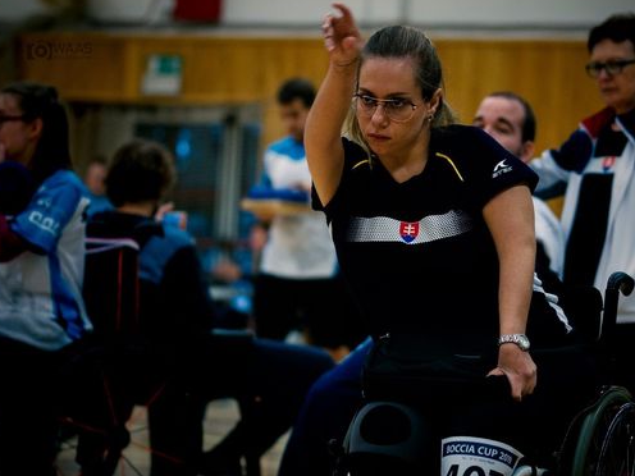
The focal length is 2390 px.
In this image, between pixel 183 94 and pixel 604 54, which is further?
pixel 183 94

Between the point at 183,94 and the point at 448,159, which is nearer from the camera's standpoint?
the point at 448,159

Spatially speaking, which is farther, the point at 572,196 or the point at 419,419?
the point at 572,196

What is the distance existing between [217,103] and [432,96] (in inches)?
516

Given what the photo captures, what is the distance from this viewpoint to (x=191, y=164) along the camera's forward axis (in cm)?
1755

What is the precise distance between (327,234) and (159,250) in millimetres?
3491

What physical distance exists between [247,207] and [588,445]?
21.9 ft

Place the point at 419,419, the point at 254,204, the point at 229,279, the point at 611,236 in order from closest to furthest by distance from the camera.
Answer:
1. the point at 419,419
2. the point at 611,236
3. the point at 254,204
4. the point at 229,279

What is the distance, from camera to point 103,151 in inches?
689

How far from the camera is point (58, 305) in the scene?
20.9 feet

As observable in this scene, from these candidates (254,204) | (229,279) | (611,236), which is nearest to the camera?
(611,236)

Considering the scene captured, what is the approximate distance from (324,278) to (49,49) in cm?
266

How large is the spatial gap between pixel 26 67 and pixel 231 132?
157 centimetres

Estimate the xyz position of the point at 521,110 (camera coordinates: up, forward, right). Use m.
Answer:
(0.37, 6.92, 0.59)

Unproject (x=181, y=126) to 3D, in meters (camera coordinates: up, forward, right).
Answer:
(0.83, 17.62, -1.01)

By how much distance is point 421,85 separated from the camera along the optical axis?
422 cm

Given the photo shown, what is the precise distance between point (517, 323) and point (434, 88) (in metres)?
0.51

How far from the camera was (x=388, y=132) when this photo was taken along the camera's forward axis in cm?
419

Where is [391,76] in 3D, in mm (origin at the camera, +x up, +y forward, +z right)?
(282, 4163, 128)

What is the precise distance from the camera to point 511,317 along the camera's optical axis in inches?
159

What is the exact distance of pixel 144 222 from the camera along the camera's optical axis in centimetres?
681

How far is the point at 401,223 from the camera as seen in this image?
4.19 metres

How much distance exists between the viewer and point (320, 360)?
23.7 feet
